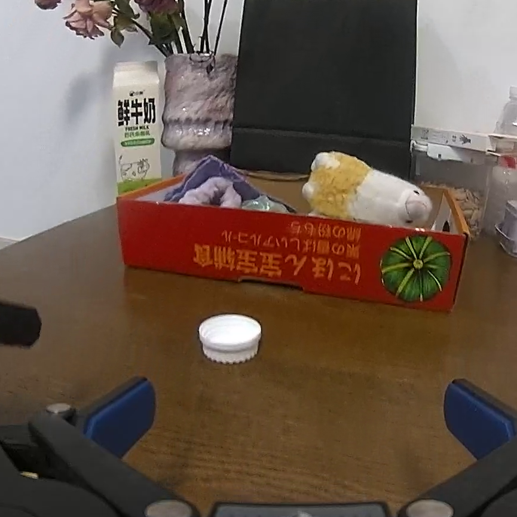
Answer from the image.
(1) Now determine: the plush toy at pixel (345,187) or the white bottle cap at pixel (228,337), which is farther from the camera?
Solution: The plush toy.
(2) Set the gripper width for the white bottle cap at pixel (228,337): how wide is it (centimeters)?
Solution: 4 cm.
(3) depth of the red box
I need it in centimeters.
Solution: 36 cm.
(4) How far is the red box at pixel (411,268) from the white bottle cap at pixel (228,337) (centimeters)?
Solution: 17 cm.
